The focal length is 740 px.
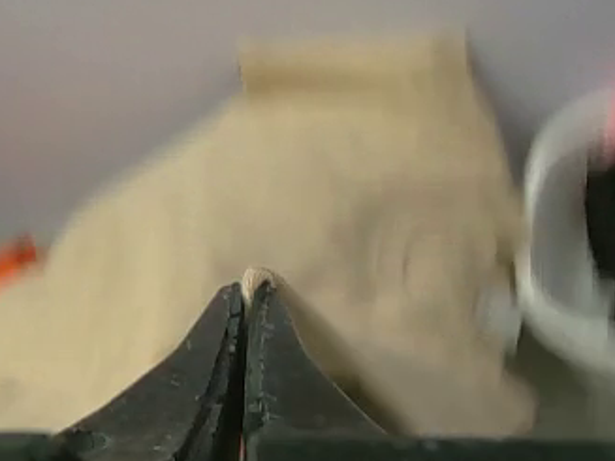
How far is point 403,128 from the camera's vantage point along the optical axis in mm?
599

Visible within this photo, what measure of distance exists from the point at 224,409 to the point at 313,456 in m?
0.06

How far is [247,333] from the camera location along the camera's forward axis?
0.376ft

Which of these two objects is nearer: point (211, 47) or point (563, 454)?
point (563, 454)

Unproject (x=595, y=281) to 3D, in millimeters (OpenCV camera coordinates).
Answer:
(236, 41, 618)

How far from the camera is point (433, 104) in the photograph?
2.026 ft

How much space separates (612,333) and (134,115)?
0.48 metres

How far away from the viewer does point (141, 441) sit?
0.07m

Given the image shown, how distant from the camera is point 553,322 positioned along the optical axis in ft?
1.69

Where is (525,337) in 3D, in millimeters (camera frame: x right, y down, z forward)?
(177, 87, 611)

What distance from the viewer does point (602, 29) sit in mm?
558

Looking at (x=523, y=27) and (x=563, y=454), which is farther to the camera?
(x=523, y=27)

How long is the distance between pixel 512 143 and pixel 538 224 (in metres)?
0.11

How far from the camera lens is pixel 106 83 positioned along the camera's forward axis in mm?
719

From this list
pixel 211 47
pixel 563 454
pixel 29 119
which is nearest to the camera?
pixel 563 454

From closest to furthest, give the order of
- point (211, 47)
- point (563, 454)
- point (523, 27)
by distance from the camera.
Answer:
point (563, 454) < point (523, 27) < point (211, 47)

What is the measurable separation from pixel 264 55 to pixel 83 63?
188mm

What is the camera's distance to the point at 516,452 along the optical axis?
0.112ft

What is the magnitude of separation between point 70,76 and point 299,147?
0.27m

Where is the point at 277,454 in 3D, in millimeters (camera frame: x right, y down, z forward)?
(-1, 10, 34)

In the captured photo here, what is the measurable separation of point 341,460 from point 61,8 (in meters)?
0.70

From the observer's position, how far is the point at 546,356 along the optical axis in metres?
0.59
